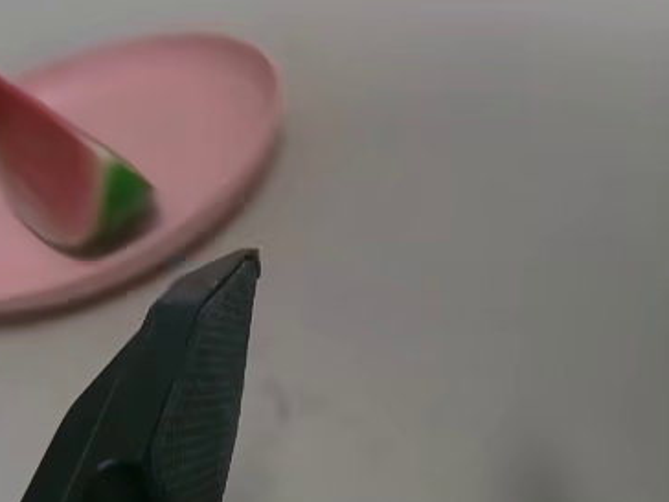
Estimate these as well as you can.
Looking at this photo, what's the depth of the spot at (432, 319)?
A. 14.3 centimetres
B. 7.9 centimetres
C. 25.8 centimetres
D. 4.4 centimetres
C

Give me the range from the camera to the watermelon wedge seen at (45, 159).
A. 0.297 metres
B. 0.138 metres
A

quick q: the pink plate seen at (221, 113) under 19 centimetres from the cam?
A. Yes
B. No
B

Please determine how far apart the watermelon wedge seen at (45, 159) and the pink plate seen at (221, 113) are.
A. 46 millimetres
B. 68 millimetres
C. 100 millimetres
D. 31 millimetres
C

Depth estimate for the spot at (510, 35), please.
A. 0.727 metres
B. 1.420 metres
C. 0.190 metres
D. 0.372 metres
D

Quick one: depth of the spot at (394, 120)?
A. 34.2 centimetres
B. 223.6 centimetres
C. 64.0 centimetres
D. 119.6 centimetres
A

